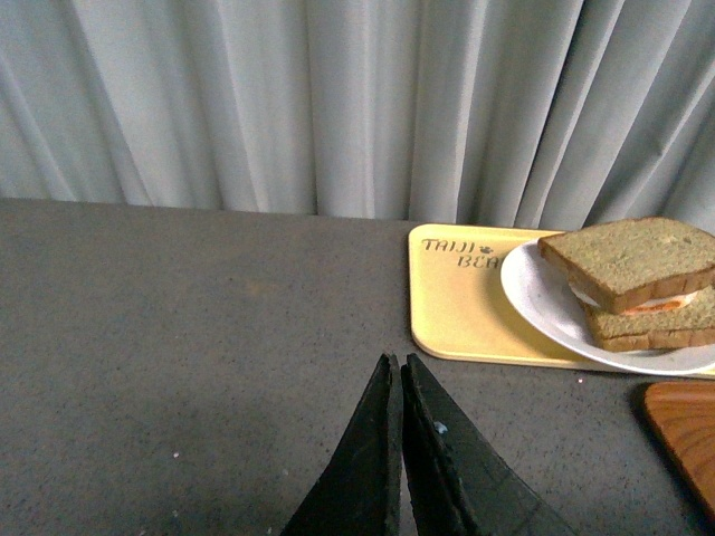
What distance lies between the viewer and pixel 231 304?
455 mm

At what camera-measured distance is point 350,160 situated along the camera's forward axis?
0.549 metres

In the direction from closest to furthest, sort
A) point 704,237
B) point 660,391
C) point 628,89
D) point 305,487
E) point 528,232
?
point 305,487, point 660,391, point 704,237, point 628,89, point 528,232

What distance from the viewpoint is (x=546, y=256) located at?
0.455 metres

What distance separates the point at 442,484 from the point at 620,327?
1.280 feet

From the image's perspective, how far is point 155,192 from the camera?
599 millimetres

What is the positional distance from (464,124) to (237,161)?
0.280m

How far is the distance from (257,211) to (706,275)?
50.4 centimetres

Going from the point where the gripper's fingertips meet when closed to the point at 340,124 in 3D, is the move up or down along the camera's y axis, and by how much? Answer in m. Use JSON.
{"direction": "up", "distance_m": 0.197}

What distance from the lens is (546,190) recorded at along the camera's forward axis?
1.813 ft

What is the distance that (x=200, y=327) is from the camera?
424 mm

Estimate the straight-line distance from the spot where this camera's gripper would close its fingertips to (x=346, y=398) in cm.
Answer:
26.8

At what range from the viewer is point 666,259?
0.392m

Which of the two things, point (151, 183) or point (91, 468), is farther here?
point (151, 183)

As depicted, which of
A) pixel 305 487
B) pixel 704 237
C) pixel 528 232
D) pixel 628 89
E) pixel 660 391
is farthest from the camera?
pixel 528 232

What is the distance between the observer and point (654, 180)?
555 mm

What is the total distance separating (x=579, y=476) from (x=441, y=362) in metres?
0.133

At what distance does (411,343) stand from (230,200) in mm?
337

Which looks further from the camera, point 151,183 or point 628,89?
point 151,183

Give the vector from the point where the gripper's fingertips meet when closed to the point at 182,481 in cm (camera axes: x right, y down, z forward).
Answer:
(-12.6, 11.8, 19.5)

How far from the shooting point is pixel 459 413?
79mm

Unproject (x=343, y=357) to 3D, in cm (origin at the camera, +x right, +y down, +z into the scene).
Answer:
(-1.2, 7.4, 39.5)

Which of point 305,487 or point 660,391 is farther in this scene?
point 660,391

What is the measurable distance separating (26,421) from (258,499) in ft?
0.642

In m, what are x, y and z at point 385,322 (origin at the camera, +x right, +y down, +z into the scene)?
(0.028, 0.047, 0.438)

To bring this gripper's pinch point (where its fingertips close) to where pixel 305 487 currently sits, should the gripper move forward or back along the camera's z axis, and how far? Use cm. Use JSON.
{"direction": "forward", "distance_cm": 19.3}

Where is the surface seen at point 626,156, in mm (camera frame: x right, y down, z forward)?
(325, -142, 533)
